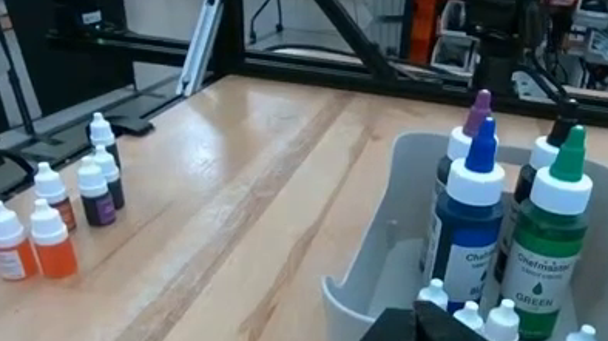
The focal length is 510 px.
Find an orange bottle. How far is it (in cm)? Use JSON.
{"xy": [50, 236], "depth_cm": 29.1}
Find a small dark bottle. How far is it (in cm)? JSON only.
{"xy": [94, 193], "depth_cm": 34.3}
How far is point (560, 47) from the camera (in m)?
2.08
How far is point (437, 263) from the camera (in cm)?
26.0
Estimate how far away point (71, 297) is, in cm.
29.1
